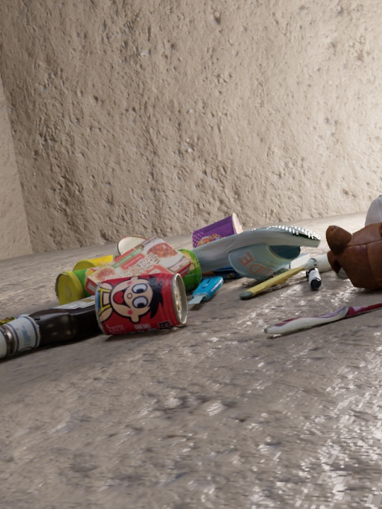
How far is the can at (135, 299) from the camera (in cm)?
75.5
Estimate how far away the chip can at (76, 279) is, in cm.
98.2
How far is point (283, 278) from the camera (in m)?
0.948
